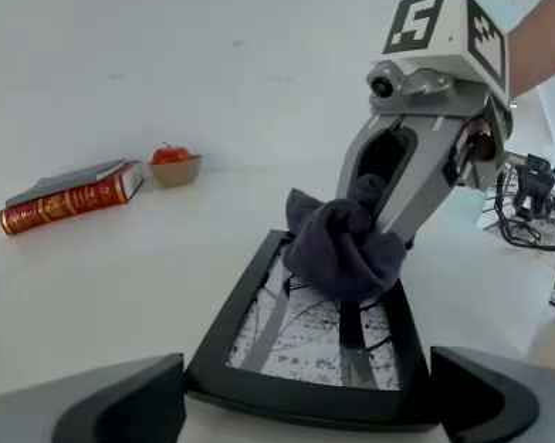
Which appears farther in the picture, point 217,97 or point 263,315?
point 217,97

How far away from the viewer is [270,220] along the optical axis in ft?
0.892

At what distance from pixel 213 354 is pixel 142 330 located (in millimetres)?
59

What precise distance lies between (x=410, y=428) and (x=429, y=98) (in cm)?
19.5

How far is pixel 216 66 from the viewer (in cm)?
45.6

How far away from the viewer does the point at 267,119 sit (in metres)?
0.528

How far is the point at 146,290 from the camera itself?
6.24 inches

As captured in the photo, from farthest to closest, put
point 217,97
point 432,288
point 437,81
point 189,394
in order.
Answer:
point 217,97, point 432,288, point 437,81, point 189,394

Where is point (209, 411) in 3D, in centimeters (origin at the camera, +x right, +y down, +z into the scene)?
(-3.4, 8.6, 7.5)

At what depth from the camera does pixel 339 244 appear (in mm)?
118

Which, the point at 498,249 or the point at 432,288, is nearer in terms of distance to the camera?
the point at 432,288

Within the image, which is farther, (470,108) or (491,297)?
(491,297)

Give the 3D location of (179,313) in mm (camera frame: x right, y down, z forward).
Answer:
(-71, 62, 137)

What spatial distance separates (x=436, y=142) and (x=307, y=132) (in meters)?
0.486

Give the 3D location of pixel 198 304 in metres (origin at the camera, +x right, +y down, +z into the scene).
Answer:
(-0.059, 0.059, 0.145)

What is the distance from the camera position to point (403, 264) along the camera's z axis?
0.594 feet

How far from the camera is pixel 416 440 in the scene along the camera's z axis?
51 millimetres

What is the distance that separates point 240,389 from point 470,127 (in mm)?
202

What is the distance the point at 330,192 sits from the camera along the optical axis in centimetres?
37.2

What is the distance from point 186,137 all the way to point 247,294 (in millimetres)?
483

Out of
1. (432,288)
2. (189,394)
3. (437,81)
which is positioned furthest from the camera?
(432,288)

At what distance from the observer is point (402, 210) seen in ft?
0.391

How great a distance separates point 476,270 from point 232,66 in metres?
0.604
